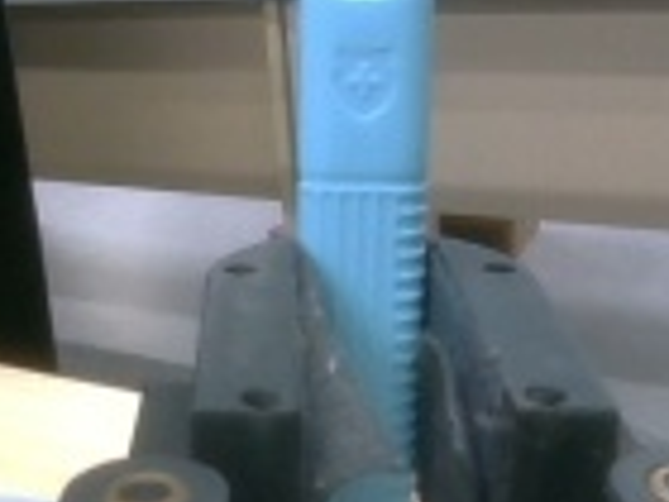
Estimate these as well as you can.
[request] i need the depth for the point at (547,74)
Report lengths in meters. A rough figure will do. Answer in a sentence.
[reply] The depth of the point at (547,74) is 1.4 meters.
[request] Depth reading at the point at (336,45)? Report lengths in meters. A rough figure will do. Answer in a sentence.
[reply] The depth of the point at (336,45) is 0.1 meters.
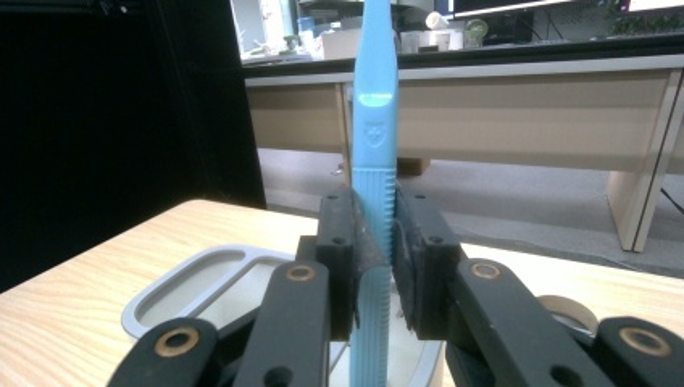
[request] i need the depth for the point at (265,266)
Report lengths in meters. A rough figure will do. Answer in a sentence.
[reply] The depth of the point at (265,266) is 0.2 meters.
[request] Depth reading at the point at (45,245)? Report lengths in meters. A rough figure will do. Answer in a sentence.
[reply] The depth of the point at (45,245) is 1.0 meters.
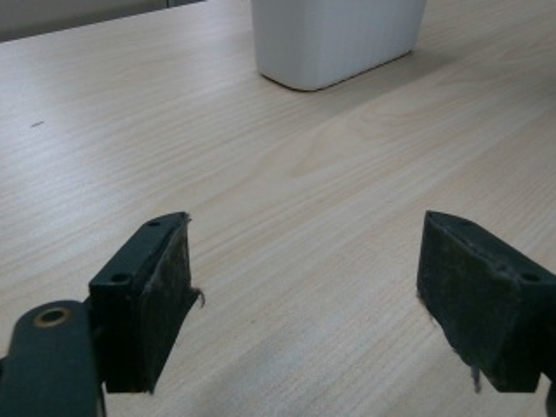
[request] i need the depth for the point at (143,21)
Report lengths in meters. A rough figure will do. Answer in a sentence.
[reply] The depth of the point at (143,21) is 0.4 meters.
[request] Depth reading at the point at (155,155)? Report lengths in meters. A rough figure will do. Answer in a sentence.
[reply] The depth of the point at (155,155) is 0.2 meters.
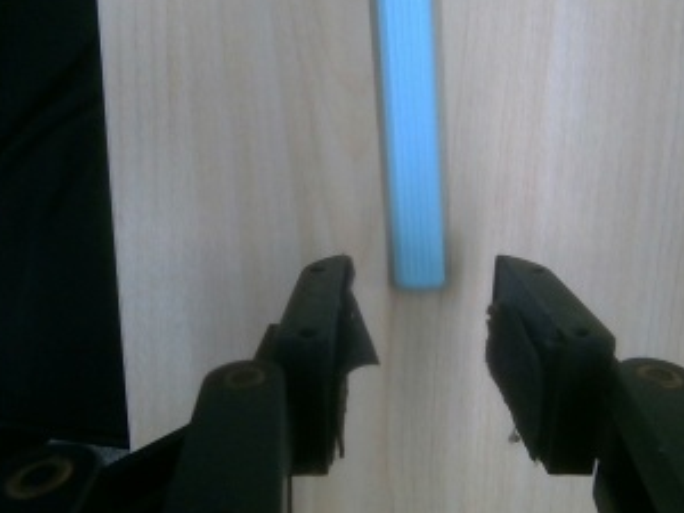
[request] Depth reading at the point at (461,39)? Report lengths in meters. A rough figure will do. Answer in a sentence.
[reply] The depth of the point at (461,39) is 0.1 meters.
